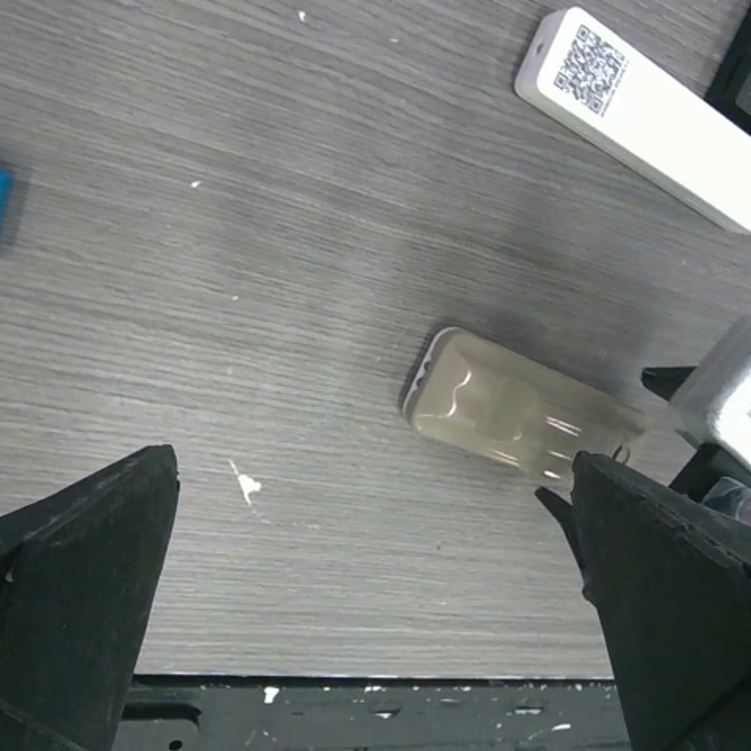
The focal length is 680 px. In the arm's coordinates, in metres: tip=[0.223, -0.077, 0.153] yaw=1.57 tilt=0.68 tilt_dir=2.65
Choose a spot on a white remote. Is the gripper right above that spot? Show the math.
White remote: at (590, 79)
Where the gripper would land: (250, 330)
Error right in the image ≈ 0.136 m
Error up in the image ≈ 0.099 m
Image right, in the arm's axes = (cos(yaw), sin(yaw)) = (cos(1.57), sin(1.57)) = (0.001, 1.000)
Image up, in the arm's axes = (-sin(yaw), cos(yaw)) = (-1.000, 0.001)
Move = error right · image right + error up · image up = 0.136 · (0.001, 1.000) + 0.099 · (-1.000, 0.001) = (-0.099, 0.136) m
New position = tip + move = (0.223, -0.077) + (-0.099, 0.136) = (0.124, 0.059) m
Length of the move = √((-0.099)² + 0.136²) = 0.168 m
Lined up (within 0.02 m)? 0.168 ≥ 0.02, so no
